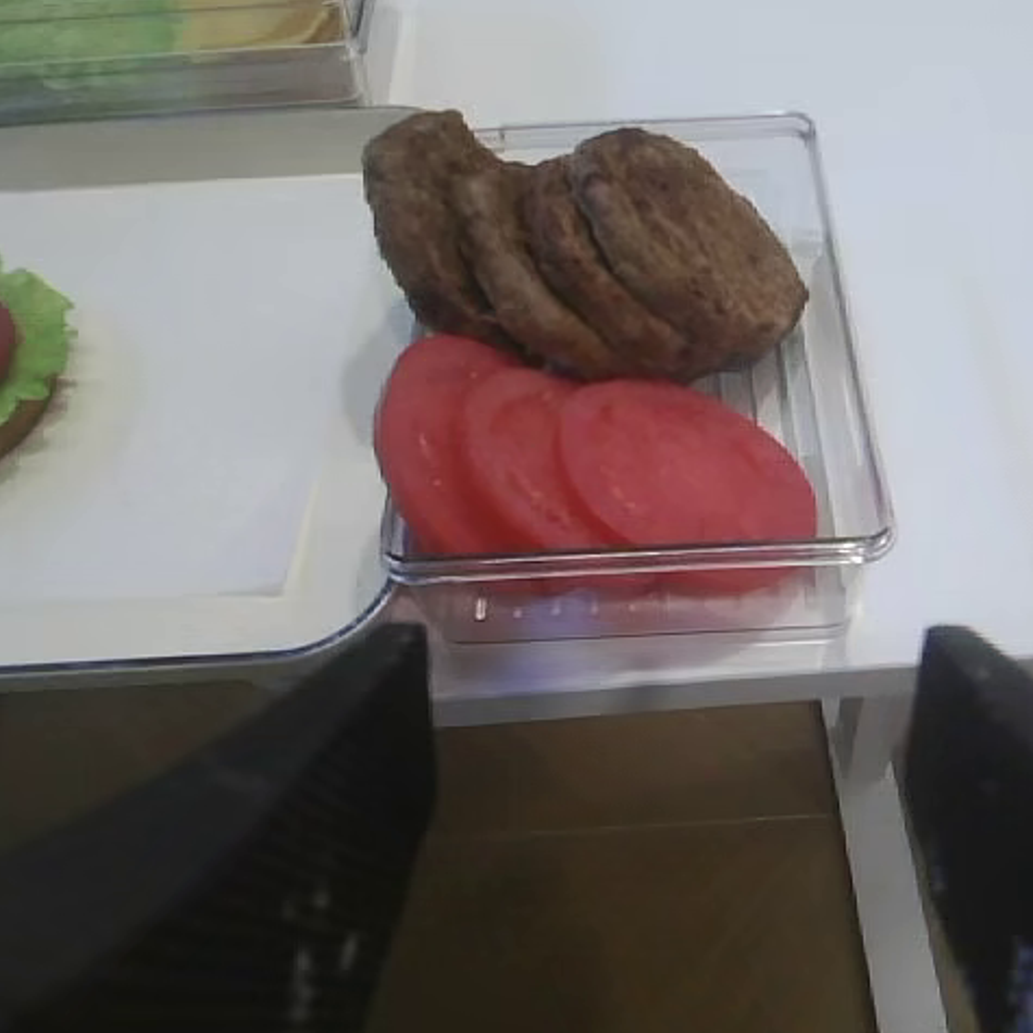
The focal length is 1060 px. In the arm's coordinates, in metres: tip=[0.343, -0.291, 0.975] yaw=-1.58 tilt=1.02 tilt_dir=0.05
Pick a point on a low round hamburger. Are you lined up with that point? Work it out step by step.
Low round hamburger: pixel (1, 366)
Going straight down, the gripper lands at: (735, 999)
Error right in the image: about -0.227 m
Error up in the image: about 0.184 m
Image right, in the arm's axes = (cos(yaw), sin(yaw)) = (cos(-1.58), sin(-1.58)) = (-0.009, -1.000)
Image up, in the arm's axes = (-sin(yaw), cos(yaw)) = (1.000, -0.009)
Move = error right * image right + error up * image up = -0.227 * (-0.009, -1.000) + 0.184 * (1.000, -0.009) = (0.186, 0.225) m
Target = tip + move = (0.343, -0.291) + (0.186, 0.225) = (0.529, -0.066) m
Distance to move = sqrt(0.186^2 + 0.225^2) = 0.292 m
Lined up (within 0.02 m)? 0.292 >= 0.02, so no
